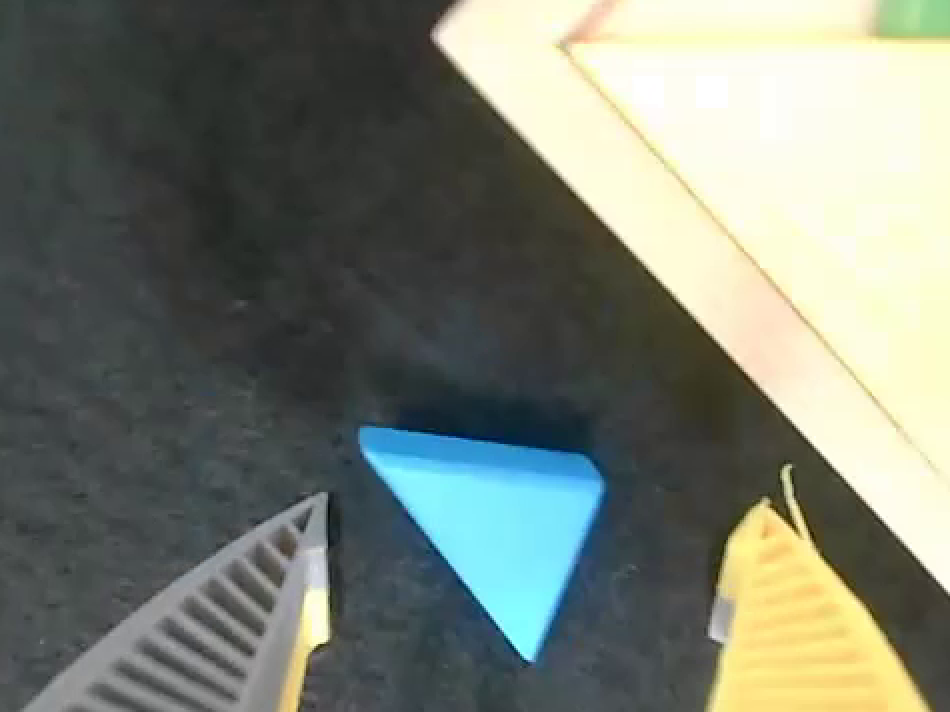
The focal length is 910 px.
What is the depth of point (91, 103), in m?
0.111
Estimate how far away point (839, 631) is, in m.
0.099
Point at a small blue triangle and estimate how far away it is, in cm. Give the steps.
Position in the image: (503, 511)
Opposite edges: (438, 551), (564, 452)
Size in the image = sqrt((564 - 438)**2 + (551 - 452)**2) = 160 px
Physical size ~ 2.3 cm
Depth = focal length * physical size / size in the image = 910 * 2.3 / 160 = 13.1 cm
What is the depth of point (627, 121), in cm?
10.8
